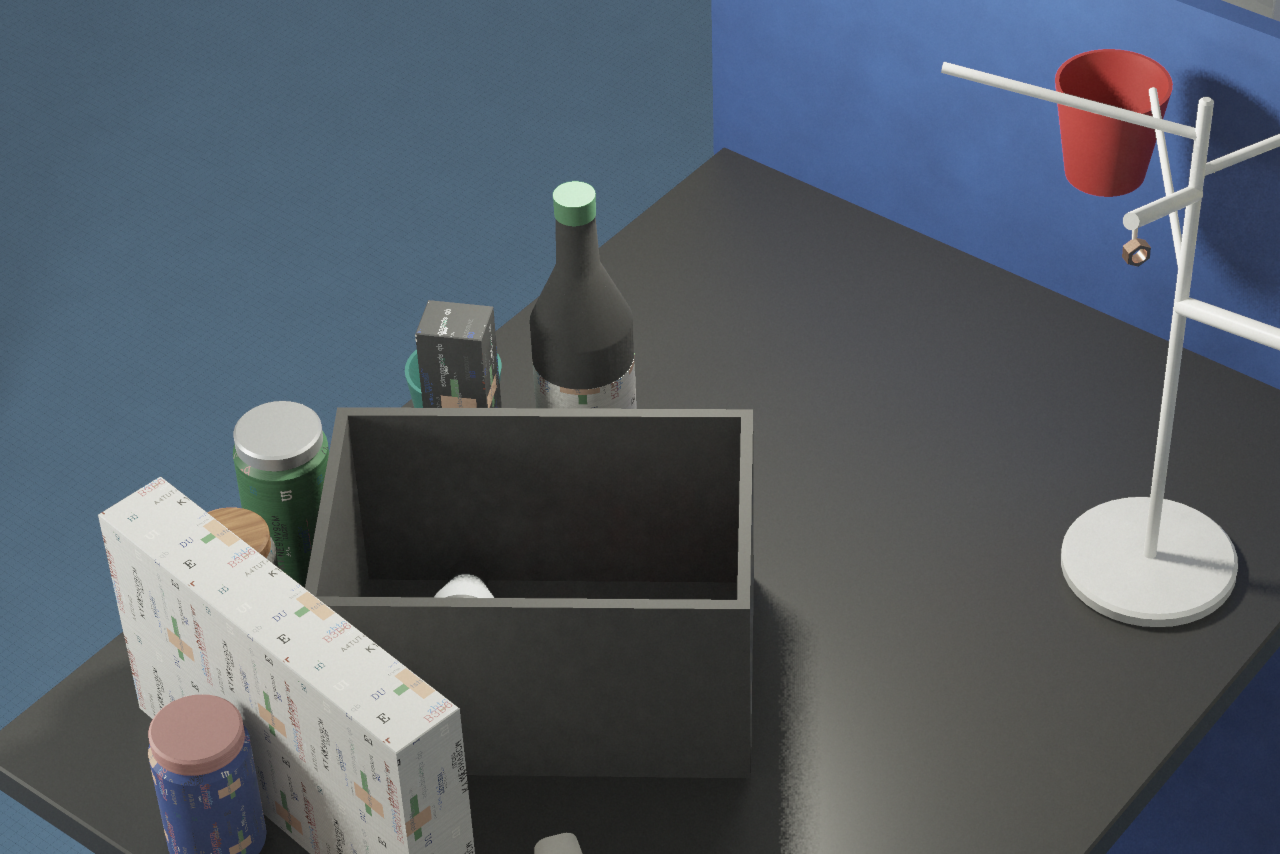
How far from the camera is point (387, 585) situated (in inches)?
85.45

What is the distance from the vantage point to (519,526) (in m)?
2.132

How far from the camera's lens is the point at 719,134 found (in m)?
2.571

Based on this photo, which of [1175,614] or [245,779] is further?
[1175,614]

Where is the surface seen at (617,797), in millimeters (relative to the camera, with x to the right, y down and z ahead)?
(-16, 260, 2012)

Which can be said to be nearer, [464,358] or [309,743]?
[309,743]

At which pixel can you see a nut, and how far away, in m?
(1139, 256), 1.869 m

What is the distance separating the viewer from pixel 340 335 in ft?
12.043

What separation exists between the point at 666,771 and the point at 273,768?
0.908 feet

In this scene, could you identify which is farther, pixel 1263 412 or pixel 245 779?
pixel 1263 412

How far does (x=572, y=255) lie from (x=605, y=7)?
2213 millimetres

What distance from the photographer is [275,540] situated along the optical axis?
2130 mm

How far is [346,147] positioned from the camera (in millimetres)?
3972

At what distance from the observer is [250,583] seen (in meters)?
1.902

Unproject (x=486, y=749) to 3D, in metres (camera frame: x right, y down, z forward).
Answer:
(-0.108, 0.226, 2.012)

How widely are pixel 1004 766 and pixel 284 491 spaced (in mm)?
556

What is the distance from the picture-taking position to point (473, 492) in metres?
2.110
